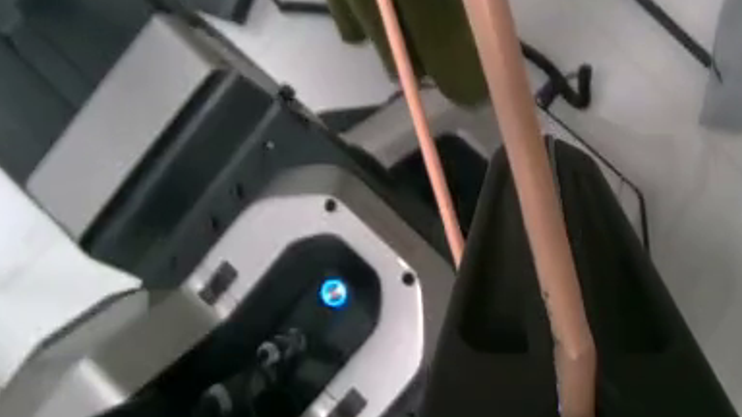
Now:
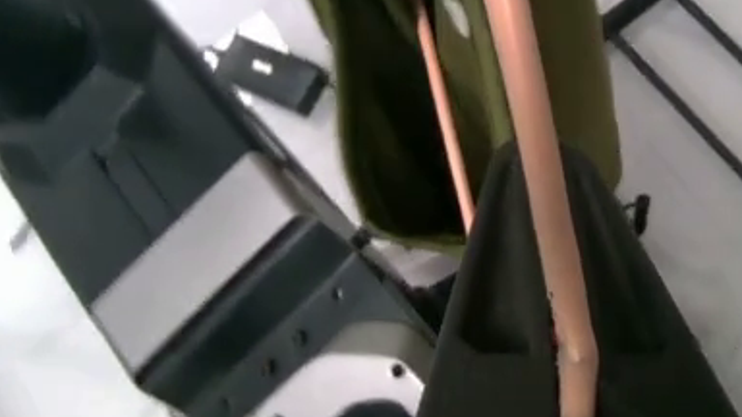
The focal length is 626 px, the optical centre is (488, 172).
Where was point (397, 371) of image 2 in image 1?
[330, 206]
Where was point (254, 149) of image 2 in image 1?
[161, 10]
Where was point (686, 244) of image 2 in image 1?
[632, 112]
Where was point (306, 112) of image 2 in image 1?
[241, 21]
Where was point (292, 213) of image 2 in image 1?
[210, 68]
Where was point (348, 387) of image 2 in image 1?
[286, 227]
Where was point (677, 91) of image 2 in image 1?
out of view
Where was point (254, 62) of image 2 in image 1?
out of view
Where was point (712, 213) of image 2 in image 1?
[654, 80]
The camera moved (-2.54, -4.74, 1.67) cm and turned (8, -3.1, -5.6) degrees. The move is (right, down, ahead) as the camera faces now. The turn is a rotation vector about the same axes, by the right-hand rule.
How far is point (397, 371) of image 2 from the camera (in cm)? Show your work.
Match in image 1: (330, 206)
Lens distortion: small
With the camera's turn undone = (330, 206) rotated by (-8, 3.1, 5.6) degrees = (357, 280)
Shift in y = 280 - 371 = -91 px
Pixels from centre = 280 - 172 = 108 px
Depth = (focal length * move down - pixels from centre * move ahead) / shift = (626 * (-4.74) - 108 * 1.67) / (-91) = (-2967.24 - 180.36) / (-91) = -3147.6 / (-91) = 34.6 cm
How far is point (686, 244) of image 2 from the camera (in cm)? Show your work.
Match in image 1: (632, 112)
Lens distortion: small
With the camera's turn undone = (632, 112) rotated by (-8, 3.1, 5.6) degrees = (669, 215)
Shift in y = 215 - 244 = -29 px
Pixels from centre = 215 - 172 = 43 px
Depth = (focal length * move down - pixels from centre * move ahead) / shift = (626 * (-4.74) - 43 * 1.67) / (-29) = (-2967.24 - 71.81) / (-29) = -3039.05 / (-29) = 104.8 cm
